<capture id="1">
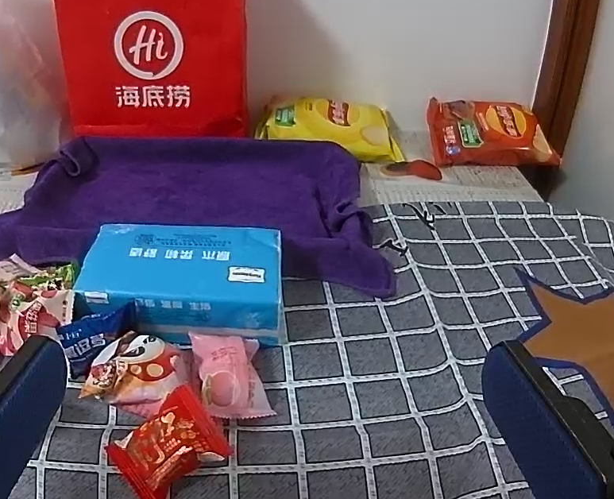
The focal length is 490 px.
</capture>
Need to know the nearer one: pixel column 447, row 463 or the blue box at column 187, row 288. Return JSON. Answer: {"answer": "pixel column 447, row 463"}
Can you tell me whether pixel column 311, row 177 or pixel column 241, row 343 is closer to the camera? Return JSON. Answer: {"answer": "pixel column 241, row 343"}
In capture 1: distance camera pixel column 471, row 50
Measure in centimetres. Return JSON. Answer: {"answer_cm": 65}
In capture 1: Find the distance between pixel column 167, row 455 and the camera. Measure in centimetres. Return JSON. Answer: {"answer_cm": 26}
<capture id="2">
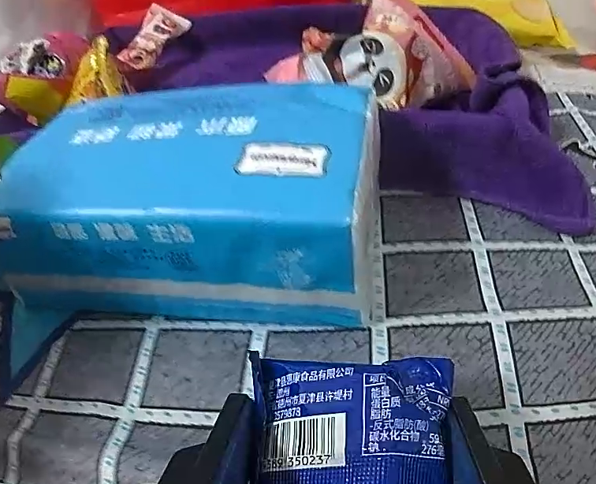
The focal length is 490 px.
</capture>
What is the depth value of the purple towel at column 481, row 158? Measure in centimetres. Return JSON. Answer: {"answer_cm": 20}
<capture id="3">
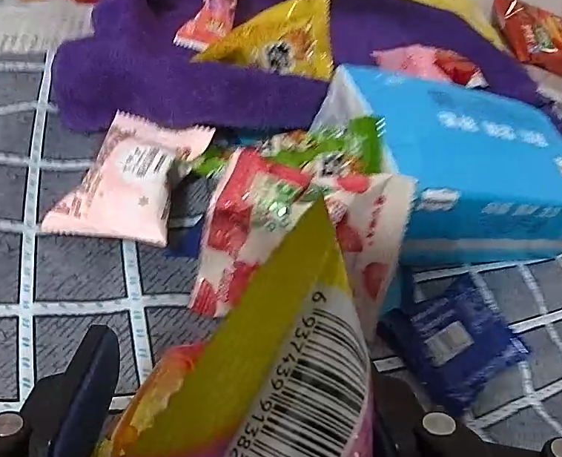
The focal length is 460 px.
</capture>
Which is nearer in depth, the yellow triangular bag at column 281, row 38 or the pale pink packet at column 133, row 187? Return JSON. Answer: {"answer": "pale pink packet"}
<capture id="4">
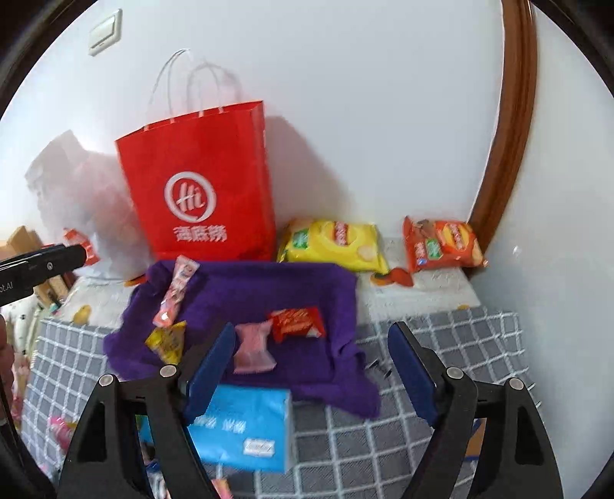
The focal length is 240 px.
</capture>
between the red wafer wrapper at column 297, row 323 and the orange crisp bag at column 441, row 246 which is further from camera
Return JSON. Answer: {"answer": "orange crisp bag"}
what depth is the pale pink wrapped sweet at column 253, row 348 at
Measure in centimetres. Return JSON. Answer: {"answer_cm": 27}
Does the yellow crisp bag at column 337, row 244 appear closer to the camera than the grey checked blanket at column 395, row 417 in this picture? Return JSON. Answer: {"answer": false}
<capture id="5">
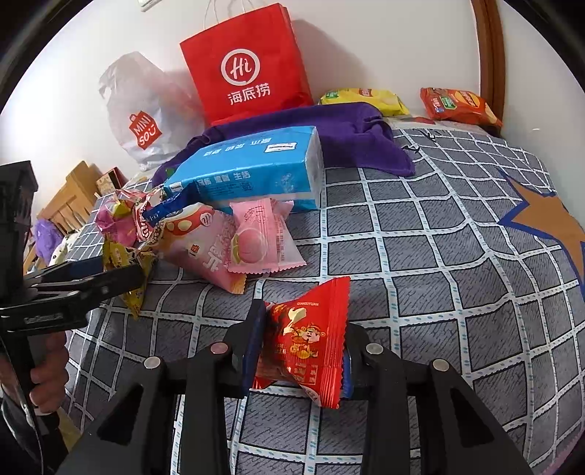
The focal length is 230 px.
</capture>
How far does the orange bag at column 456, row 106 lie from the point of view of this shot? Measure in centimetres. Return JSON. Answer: {"answer_cm": 31}
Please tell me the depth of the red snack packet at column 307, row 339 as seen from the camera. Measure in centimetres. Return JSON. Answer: {"answer_cm": 8}
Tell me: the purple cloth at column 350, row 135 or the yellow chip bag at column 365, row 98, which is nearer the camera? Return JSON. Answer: {"answer": "purple cloth"}
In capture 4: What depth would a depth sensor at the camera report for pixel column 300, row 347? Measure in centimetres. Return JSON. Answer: {"answer_cm": 29}
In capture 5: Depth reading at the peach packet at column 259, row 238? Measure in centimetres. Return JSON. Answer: {"answer_cm": 15}
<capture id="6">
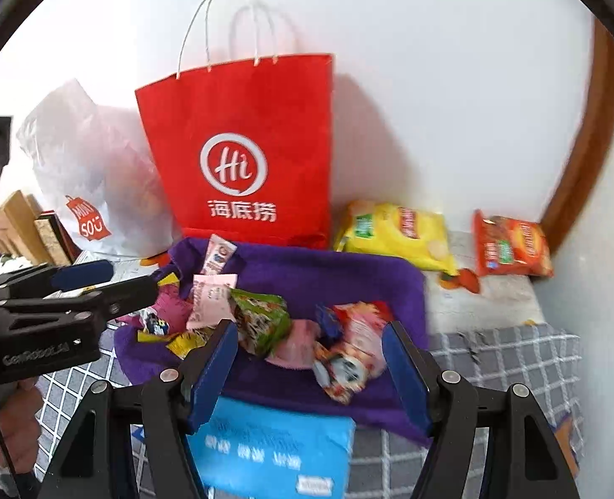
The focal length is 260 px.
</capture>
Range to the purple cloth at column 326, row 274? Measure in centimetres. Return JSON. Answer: {"answer_cm": 35}
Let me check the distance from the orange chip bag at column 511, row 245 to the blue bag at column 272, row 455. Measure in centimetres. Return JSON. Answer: {"answer_cm": 46}
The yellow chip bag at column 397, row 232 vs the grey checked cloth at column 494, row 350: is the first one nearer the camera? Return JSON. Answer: {"answer": false}
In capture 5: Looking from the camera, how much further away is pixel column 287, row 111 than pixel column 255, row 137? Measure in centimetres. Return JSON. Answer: {"answer_cm": 18}
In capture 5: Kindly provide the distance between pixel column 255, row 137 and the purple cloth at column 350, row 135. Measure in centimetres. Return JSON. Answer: {"answer_cm": 10}
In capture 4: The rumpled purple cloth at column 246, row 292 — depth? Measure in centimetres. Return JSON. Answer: {"answer_cm": 37}
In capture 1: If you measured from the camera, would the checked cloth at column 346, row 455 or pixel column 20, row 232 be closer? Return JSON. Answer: {"answer": "checked cloth at column 346, row 455"}
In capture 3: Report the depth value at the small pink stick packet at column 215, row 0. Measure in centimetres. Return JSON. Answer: {"answer_cm": 30}
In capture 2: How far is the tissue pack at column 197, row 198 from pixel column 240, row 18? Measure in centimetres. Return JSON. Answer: {"answer_cm": 30}
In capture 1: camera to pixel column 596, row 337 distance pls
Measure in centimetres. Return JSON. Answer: {"answer_cm": 38}
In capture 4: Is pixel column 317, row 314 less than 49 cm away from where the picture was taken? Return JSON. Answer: {"answer": true}
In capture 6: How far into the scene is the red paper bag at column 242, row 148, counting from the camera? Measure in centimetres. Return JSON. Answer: {"answer_cm": 26}
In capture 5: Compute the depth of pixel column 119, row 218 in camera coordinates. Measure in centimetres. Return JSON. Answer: {"answer_cm": 22}
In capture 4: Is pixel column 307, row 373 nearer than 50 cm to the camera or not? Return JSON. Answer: {"answer": true}
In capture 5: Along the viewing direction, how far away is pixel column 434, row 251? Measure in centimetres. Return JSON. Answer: {"answer_cm": 14}
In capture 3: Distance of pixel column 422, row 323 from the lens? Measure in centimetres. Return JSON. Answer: {"answer_cm": 18}
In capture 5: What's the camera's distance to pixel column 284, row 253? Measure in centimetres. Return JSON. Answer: {"answer_cm": 16}
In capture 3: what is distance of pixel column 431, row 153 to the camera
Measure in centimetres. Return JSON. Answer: {"answer_cm": 18}
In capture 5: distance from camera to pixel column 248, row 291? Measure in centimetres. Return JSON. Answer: {"answer_cm": 15}
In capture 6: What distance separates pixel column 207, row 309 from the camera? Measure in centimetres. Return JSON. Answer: {"answer_cm": 25}
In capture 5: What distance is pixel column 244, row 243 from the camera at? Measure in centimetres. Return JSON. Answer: {"answer_cm": 15}
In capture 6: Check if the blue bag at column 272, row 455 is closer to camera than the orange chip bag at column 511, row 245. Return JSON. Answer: {"answer": true}
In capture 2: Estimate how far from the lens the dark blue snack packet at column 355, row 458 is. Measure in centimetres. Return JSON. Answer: {"answer_cm": 9}
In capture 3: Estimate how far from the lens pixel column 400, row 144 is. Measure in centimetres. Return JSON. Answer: {"answer_cm": 18}
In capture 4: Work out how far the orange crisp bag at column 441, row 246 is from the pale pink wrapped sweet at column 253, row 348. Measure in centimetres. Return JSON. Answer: {"answer_cm": 39}
